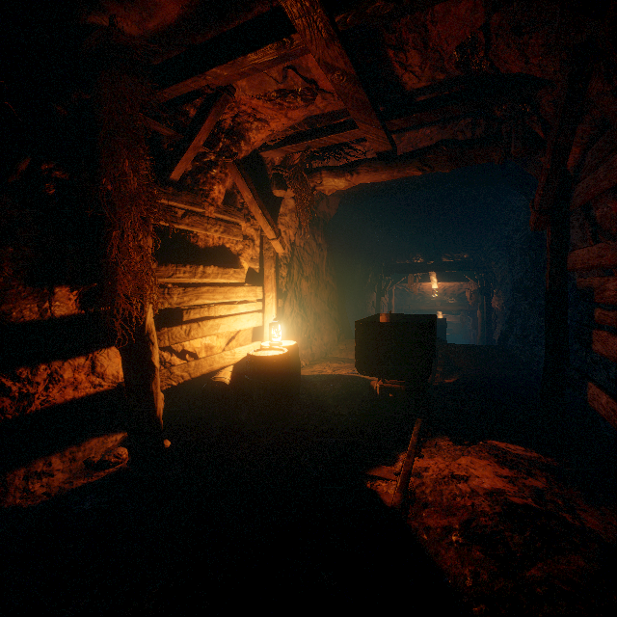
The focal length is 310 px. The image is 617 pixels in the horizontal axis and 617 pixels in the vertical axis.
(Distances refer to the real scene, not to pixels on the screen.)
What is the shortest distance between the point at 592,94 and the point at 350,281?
29.2 ft

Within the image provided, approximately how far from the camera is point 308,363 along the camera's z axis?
26.1 ft

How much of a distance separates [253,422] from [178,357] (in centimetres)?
150

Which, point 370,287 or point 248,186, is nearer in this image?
point 248,186

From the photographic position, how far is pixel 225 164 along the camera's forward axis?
433 cm

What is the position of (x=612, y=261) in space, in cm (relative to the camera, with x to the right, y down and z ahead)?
(256, -39, 259)

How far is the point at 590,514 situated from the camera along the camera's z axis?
2598mm

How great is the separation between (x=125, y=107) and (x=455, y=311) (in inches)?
788

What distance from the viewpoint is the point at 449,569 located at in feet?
6.75

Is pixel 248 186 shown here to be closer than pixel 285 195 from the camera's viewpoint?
Yes

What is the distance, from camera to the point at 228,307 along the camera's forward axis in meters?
4.94

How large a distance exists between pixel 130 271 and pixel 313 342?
6027mm

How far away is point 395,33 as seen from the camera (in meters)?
2.88

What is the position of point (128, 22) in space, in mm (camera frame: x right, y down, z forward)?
(-1630, -2591, 2797)

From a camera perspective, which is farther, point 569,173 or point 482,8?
point 569,173

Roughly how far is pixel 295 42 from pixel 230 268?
3.04m

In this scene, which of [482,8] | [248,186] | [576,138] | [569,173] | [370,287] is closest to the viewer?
[482,8]

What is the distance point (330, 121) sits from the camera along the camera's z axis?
4.65 meters

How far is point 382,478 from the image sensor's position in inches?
122

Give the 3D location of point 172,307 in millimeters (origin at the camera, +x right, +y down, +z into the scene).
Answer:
(-1748, -19, 3953)

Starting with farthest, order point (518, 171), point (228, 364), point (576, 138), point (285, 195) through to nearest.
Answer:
1. point (518, 171)
2. point (285, 195)
3. point (228, 364)
4. point (576, 138)

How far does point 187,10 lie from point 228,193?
2.46 m

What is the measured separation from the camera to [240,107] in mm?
3834
